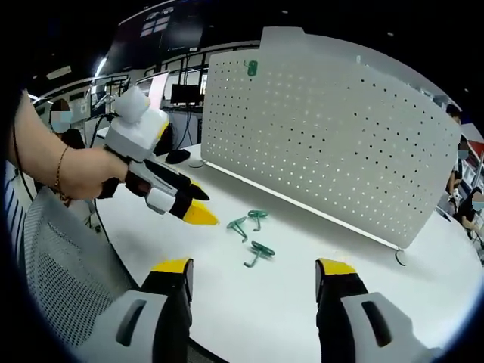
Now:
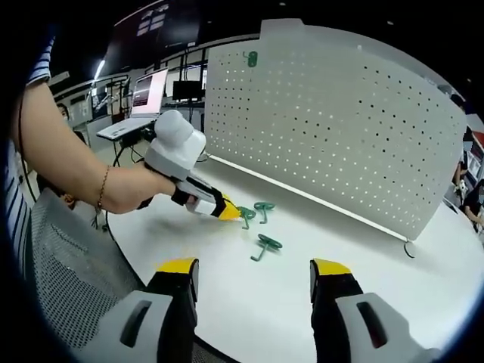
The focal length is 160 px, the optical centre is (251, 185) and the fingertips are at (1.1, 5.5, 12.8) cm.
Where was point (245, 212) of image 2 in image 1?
[239, 220]
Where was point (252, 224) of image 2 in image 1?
[246, 232]
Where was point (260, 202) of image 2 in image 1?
[254, 210]
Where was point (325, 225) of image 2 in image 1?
[318, 234]
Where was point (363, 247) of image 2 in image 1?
[355, 256]
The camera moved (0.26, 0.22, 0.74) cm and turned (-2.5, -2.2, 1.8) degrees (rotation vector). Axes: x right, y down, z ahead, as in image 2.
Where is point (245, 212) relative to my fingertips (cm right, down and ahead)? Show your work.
Same point in image 1: (239, 220)
Lens distortion: small
Without the rotation = (239, 220) rotated by (2.5, 2.2, -1.8) degrees = (246, 213)
Parallax in x = 246 − 245 = 1 px, too small to triangulate
Depth by eye ≈ 29.8 cm
Right of the camera = (x − centre x) × depth / focal length = (245 − 251) × 29.8 / 160 = -1.1 cm
Down from the camera = (y − centre y) × depth / focal length = (212 − 185) × 29.8 / 160 = 5.0 cm
Offset = (right, down, depth) − fingertips = (-1.1, 5.0, 29.8) − (1.1, 5.5, 12.8) = (-2.2, -0.5, 17.0) cm
Between the fingers? no
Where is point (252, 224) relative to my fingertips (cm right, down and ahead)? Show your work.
Same point in image 1: (246, 232)
Lens distortion: small
Without the rotation = (246, 232) rotated by (2.5, 2.2, -1.8) degrees = (254, 225)
Parallax in x = 254 − 252 = 2 px, too small to triangulate
Depth by eye ≈ 29.6 cm
Right of the camera ≈ 0.2 cm
Down from the camera ≈ 7.4 cm
Offset = (right, down, depth) − fingertips = (0.2, 7.4, 29.6) − (1.1, 5.5, 12.8) = (-0.9, 1.9, 16.8) cm
Between the fingers? no
